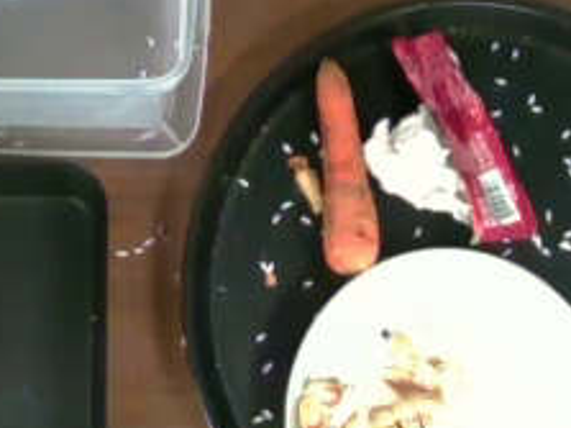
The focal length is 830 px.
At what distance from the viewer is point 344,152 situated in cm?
46.8

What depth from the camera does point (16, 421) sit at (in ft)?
1.421

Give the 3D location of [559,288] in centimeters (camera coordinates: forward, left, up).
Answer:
(49.6, -16.2, -4.4)

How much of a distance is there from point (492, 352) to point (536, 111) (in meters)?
0.153

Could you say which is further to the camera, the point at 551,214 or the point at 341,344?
the point at 551,214

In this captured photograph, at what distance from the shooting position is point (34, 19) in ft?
1.565

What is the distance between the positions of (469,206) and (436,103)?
0.064 meters

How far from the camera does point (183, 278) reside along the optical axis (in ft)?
1.475

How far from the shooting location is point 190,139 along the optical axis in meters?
0.478

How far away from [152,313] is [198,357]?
1.52 inches

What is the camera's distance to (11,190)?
45.5 centimetres

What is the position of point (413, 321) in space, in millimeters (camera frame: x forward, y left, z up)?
(470, -72, -60)

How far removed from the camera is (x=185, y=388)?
451 millimetres

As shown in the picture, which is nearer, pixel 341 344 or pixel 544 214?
pixel 341 344

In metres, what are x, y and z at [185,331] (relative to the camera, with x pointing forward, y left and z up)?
(0.442, 0.053, -0.062)

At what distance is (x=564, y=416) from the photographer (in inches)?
18.58

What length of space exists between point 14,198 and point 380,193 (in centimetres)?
20.7

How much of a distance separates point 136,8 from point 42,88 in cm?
13.1

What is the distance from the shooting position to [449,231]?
1.609 ft

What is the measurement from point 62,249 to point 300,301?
13.4 cm
